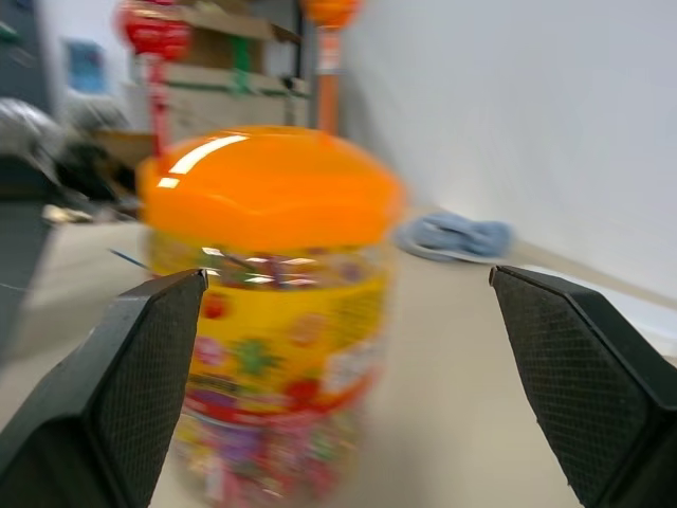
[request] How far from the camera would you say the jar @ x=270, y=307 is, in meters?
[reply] 0.180
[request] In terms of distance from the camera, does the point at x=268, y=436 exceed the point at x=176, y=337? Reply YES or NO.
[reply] YES
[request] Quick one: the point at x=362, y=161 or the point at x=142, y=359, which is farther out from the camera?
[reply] point at x=362, y=161
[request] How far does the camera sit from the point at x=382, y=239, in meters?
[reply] 0.202
